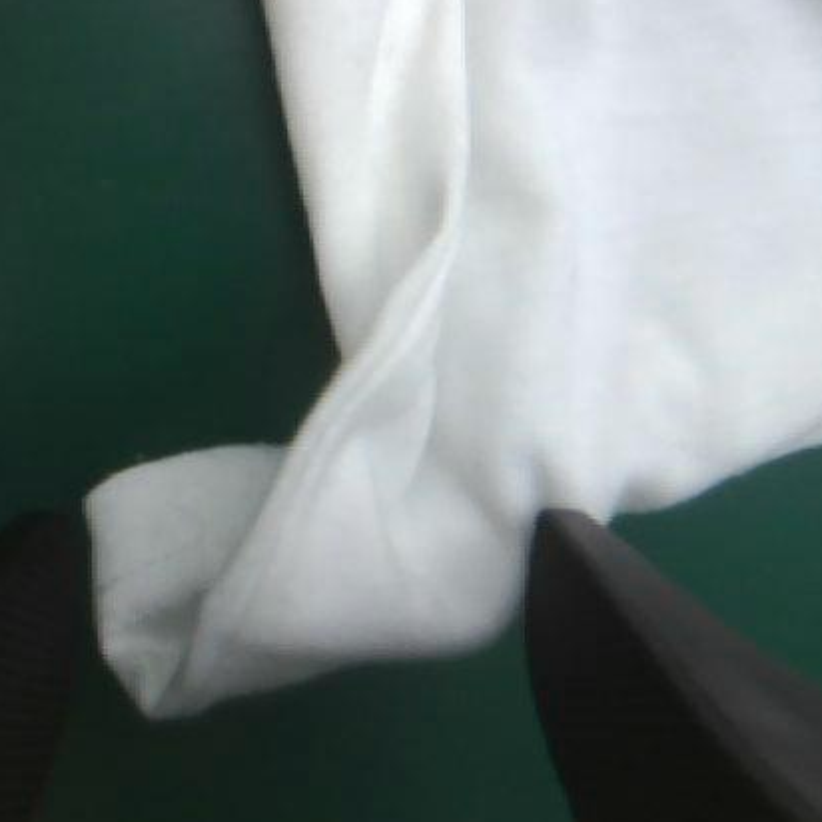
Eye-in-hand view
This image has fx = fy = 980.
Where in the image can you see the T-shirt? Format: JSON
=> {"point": [328, 573]}
